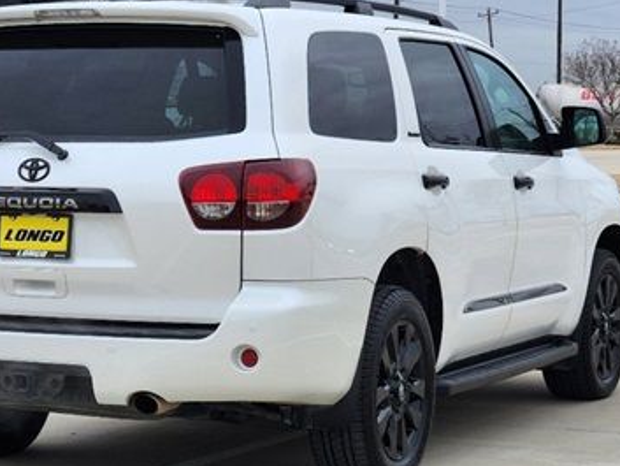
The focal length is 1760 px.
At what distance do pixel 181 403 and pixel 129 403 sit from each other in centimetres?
20

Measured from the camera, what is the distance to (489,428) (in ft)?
28.7

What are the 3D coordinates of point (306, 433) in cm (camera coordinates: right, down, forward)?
(-2, 96, 851)

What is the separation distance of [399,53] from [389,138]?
539 millimetres

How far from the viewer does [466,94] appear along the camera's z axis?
829 centimetres

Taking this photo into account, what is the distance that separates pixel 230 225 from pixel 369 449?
112 cm

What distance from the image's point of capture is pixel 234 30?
6.78 metres

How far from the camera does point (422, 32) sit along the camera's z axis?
26.3 ft

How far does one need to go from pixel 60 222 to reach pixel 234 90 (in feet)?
2.71

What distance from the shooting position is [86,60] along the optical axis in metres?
6.91

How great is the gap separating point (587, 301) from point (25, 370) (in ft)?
11.9

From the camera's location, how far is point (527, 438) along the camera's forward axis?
846cm

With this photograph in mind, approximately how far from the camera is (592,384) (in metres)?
9.44

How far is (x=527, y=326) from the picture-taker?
28.0ft

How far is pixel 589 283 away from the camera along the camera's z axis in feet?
30.5

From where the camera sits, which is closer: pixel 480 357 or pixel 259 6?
pixel 259 6

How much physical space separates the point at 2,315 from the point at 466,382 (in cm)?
215

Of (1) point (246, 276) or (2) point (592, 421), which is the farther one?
(2) point (592, 421)

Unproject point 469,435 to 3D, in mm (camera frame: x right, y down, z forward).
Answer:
(767, 971, 8532)

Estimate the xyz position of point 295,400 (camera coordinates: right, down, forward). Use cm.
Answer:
(-5, 62, 651)

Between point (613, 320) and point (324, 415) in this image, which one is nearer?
point (324, 415)
